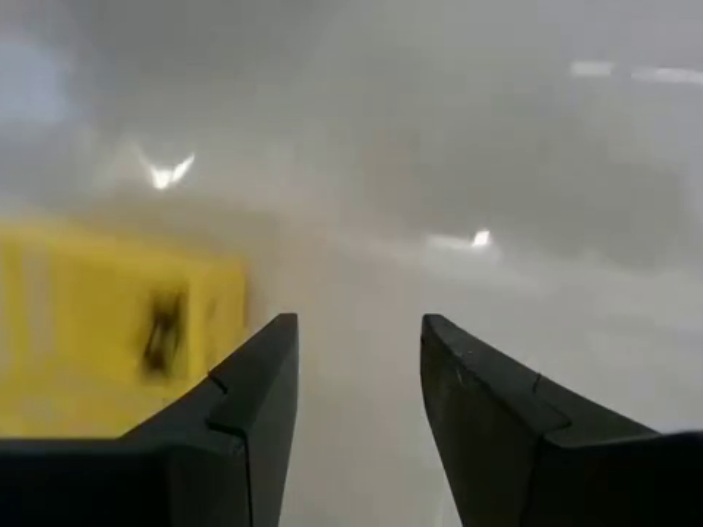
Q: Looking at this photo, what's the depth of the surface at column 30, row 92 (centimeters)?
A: 24.1cm from the camera.
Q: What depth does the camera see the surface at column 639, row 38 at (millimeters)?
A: It's about 154mm away.
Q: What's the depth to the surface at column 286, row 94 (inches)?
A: It's about 7.7in away.
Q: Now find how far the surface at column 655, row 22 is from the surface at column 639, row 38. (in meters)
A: The distance is about 0.006m.
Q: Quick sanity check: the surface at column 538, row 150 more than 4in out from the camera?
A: yes
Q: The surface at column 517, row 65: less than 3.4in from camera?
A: no
